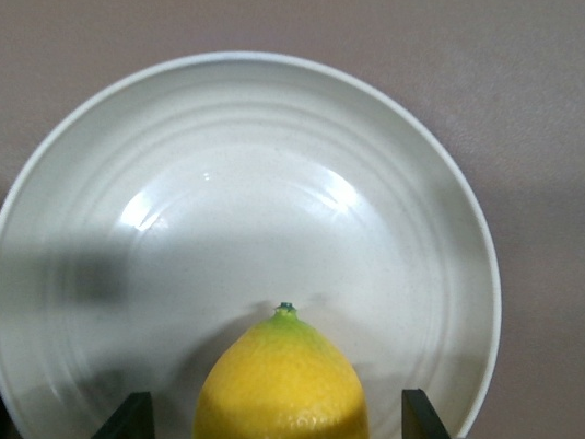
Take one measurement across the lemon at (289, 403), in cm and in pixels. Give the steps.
Real size ≈ 5.6 cm
Edges: (197, 403), (365, 403)
Size in pixels = 365 - 197 = 168 px
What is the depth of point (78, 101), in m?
0.18
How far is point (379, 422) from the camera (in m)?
0.17
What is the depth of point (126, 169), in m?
0.16
